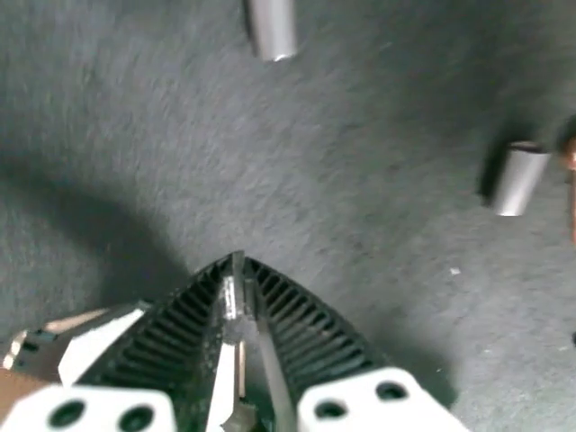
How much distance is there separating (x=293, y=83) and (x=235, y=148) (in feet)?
0.126

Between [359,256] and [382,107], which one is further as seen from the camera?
[359,256]

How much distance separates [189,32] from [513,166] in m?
0.153

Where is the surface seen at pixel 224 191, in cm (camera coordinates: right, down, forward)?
(-2.6, -0.9, 19.3)

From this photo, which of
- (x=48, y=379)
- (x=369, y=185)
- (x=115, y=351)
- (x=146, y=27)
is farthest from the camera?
(x=48, y=379)

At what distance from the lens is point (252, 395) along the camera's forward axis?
27.0 cm

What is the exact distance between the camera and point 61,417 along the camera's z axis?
7.1cm

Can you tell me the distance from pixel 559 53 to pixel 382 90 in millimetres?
72

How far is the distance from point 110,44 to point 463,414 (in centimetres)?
30.6

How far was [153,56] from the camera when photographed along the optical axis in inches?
6.36

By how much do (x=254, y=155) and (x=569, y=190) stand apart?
0.496 ft

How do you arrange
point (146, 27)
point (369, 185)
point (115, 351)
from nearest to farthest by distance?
point (115, 351), point (146, 27), point (369, 185)

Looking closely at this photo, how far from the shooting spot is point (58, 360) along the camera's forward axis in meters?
0.232

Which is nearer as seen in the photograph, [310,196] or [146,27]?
[146,27]

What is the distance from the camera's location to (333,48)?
16.2 centimetres

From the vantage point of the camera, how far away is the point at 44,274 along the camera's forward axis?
0.706 feet

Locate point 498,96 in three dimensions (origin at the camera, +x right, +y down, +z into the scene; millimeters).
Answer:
(92, -48, 173)

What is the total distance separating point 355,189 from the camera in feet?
0.633

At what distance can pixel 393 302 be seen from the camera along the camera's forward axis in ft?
0.753

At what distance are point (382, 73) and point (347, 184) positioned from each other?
5.1 centimetres

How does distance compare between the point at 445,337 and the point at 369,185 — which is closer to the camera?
the point at 369,185

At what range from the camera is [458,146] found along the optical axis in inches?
7.23

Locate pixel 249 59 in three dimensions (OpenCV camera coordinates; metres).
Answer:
(-0.012, -0.060, 0.162)
